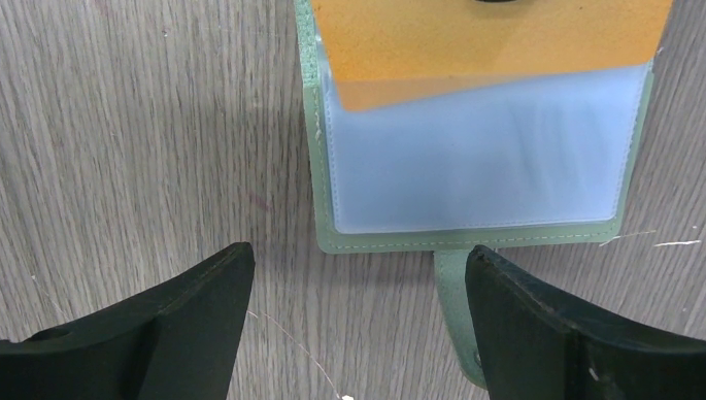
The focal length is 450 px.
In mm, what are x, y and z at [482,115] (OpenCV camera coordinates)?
(38, -25, 130)

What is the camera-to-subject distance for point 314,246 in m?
0.159

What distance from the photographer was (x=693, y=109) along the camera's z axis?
0.140m

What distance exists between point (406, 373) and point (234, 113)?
12.6cm

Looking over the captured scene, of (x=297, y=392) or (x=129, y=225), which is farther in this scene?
(x=297, y=392)

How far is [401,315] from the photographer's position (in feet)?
0.569

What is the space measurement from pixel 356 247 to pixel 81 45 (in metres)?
0.102

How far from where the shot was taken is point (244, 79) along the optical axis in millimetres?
133

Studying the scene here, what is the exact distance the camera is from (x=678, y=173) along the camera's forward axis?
0.149m

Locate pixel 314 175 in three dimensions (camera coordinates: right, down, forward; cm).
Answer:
(-1.2, -0.8, 14.3)

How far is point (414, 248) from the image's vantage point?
0.502ft

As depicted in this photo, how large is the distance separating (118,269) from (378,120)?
108 millimetres

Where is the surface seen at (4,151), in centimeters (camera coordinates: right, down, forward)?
(-10.9, -1.5, 14.1)

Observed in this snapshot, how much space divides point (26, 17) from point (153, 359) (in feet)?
0.347

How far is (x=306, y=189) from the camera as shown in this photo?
14.9 cm

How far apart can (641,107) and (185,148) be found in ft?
0.456

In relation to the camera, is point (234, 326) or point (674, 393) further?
point (234, 326)

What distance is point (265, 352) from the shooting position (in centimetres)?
18.0

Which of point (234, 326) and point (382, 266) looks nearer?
point (234, 326)

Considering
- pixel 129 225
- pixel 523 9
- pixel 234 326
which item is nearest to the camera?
pixel 523 9

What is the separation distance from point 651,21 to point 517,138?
44 millimetres

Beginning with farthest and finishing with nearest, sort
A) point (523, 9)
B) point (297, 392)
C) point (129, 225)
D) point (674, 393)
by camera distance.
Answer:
point (297, 392) > point (129, 225) > point (523, 9) > point (674, 393)

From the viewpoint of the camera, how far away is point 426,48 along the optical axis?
0.381ft
